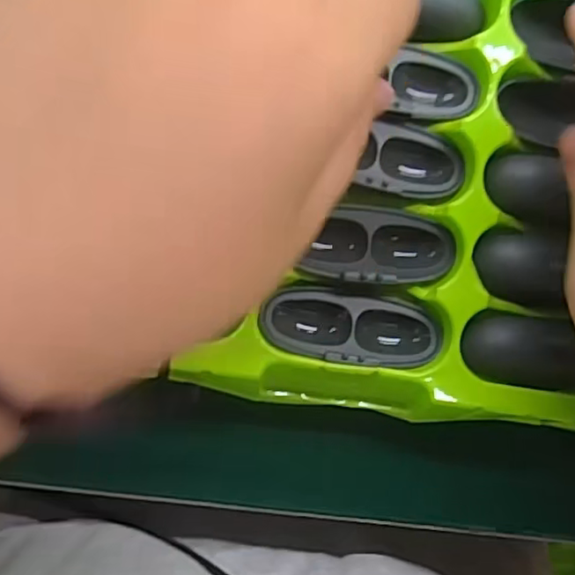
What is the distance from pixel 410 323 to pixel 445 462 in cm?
9.4

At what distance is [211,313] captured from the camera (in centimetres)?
13.6

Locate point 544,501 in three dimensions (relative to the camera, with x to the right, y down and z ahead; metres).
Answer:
(0.118, 0.098, 0.271)

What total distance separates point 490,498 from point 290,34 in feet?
0.80

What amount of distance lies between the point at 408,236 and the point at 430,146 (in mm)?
36

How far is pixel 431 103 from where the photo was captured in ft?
0.74

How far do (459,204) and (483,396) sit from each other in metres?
0.07

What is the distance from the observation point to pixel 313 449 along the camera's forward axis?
298 mm

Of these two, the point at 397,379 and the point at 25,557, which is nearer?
the point at 397,379

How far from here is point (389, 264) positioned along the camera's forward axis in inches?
8.83

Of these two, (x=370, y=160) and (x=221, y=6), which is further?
(x=370, y=160)

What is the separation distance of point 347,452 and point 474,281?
119mm

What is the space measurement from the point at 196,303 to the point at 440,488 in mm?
204

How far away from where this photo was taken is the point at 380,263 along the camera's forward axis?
224mm

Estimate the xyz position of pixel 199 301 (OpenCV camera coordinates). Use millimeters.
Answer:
(-18, 3, 133)

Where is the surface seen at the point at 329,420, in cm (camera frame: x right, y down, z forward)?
(2.1, 6.4, 29.7)

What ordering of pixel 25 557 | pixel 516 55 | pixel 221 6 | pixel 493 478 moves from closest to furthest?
pixel 221 6, pixel 516 55, pixel 25 557, pixel 493 478

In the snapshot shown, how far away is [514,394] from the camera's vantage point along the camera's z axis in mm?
220

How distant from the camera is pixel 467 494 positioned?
0.28m

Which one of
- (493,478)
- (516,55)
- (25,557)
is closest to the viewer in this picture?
(516,55)

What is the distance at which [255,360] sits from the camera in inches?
8.56

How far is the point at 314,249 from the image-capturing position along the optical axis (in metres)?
0.22
